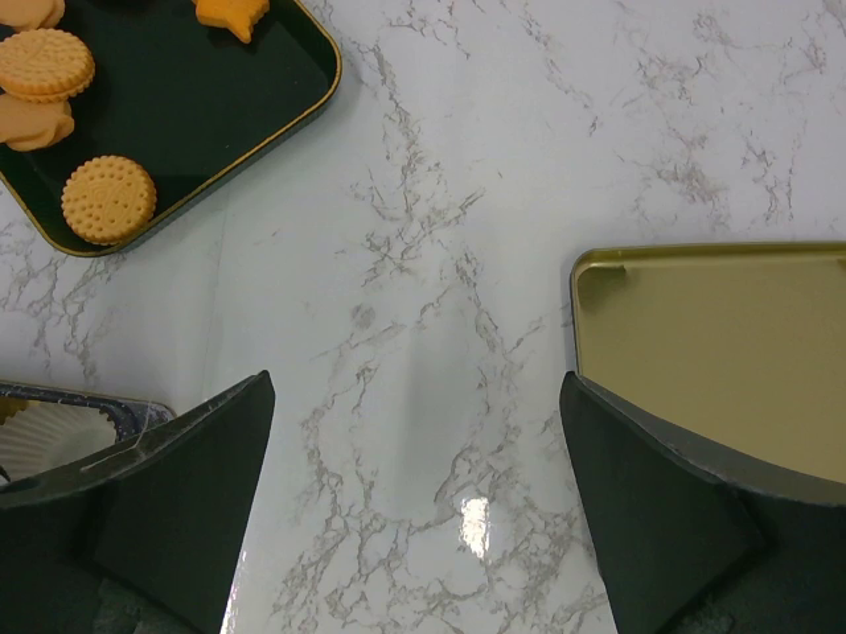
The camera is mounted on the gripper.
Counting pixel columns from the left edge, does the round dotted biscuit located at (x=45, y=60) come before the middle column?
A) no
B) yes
B)
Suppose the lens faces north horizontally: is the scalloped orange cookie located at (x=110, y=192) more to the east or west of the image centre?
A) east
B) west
B)
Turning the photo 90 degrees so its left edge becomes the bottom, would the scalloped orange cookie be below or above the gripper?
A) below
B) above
A)
